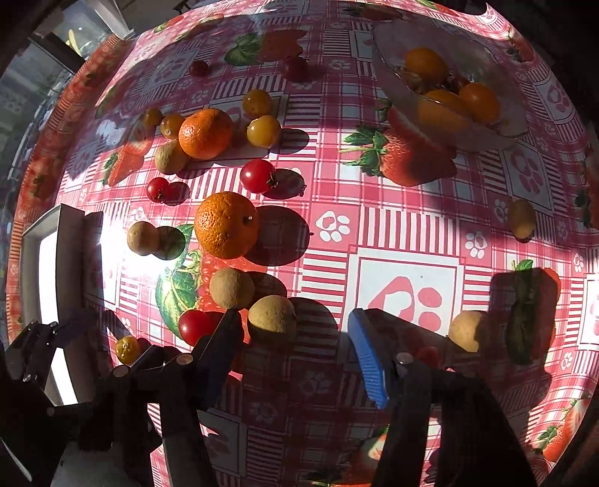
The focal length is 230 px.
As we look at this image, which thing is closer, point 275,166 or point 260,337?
point 260,337

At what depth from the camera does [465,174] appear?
0.122 metres

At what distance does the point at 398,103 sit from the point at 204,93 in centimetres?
17.0

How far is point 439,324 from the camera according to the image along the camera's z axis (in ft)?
0.378

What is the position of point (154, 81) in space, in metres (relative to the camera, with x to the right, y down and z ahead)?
(-0.177, -0.220, 0.187)

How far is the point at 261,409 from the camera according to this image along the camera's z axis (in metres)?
0.126

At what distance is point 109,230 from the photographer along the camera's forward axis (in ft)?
0.541

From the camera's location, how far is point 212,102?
0.162m

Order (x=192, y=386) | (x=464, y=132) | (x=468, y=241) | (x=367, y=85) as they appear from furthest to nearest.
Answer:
(x=367, y=85)
(x=468, y=241)
(x=464, y=132)
(x=192, y=386)

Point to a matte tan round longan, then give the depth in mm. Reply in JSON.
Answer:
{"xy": [272, 318], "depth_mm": 110}

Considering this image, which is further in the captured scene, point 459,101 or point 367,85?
point 367,85

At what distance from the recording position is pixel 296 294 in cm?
13.1

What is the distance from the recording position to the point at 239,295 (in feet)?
0.386

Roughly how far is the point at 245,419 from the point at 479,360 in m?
0.165

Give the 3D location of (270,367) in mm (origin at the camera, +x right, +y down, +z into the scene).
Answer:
(-14, 68, 128)

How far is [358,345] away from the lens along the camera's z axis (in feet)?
0.320

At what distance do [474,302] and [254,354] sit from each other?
14.5 centimetres

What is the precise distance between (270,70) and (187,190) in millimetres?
132
